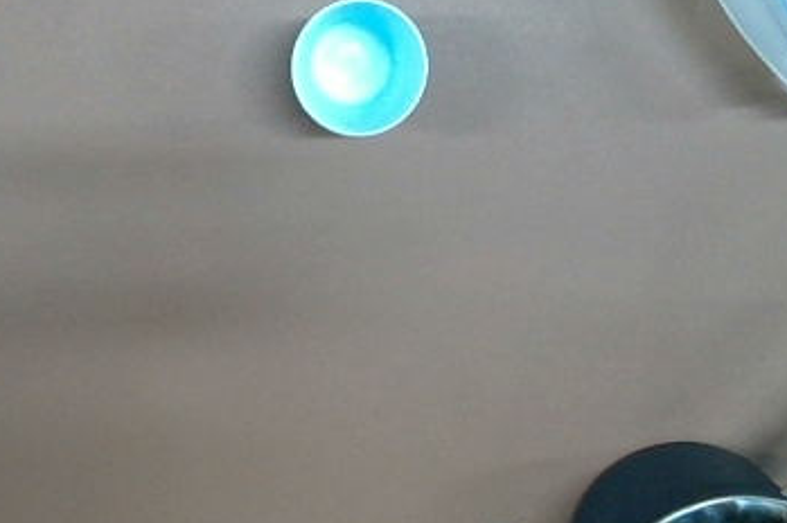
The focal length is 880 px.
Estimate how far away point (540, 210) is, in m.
0.585
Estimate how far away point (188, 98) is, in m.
0.577
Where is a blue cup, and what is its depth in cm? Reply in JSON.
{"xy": [357, 64], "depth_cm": 56.0}
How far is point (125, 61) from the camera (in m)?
0.574
